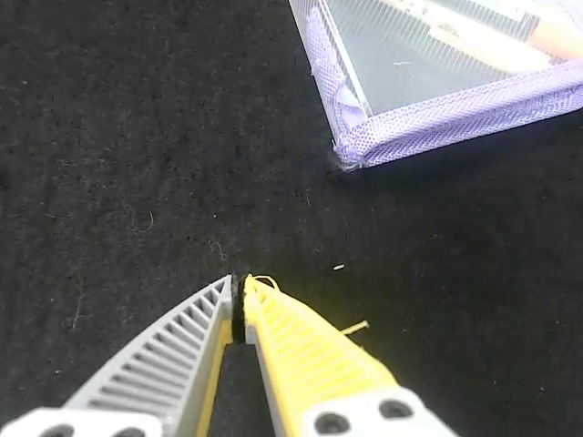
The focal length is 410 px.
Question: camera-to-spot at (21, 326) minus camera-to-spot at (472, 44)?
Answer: Roughly -1.8 inches.

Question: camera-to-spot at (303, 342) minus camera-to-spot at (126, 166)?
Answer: Roughly -2.8 inches.

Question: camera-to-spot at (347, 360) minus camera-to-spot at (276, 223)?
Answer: Roughly -3.0 inches.

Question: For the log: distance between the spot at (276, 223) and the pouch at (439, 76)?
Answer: Roughly 4.0 inches.

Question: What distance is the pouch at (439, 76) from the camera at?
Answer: Roughly 7.5 inches.

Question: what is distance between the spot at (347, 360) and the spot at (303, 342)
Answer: Roughly 0.5 inches.

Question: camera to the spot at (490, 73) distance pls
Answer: Roughly 7.5 inches.

